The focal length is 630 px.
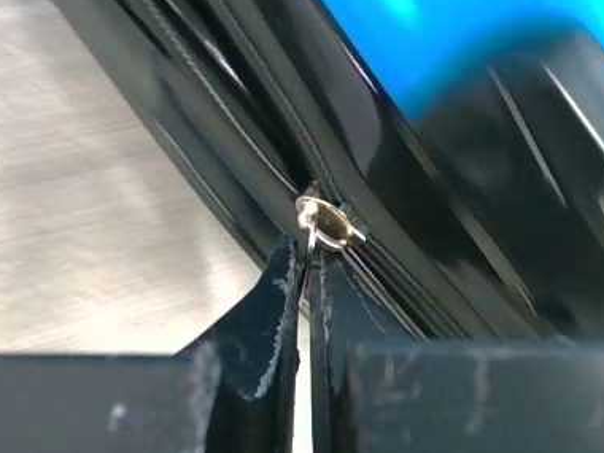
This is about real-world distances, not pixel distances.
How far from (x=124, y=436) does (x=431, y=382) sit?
16 mm

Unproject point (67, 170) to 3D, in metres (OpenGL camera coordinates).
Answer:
(-0.086, 0.021, -0.230)

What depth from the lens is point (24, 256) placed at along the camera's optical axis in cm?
22.8

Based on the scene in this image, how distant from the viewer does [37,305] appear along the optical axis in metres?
0.230

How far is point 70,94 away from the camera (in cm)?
22.9

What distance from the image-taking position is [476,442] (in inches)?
1.26

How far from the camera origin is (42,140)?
0.227 metres

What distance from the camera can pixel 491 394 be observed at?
3.4 cm

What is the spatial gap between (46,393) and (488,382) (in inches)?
0.92

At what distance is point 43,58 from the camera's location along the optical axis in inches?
8.86

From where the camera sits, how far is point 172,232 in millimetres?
243

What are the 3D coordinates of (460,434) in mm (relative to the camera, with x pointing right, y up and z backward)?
(8, -11, -32)

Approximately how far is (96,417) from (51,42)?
223 millimetres

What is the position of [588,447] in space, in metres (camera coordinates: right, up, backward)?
(0.015, -0.011, -0.032)

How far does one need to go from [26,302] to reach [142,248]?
4.4 centimetres

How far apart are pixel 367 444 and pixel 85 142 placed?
21.9 centimetres

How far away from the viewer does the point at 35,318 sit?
230 mm
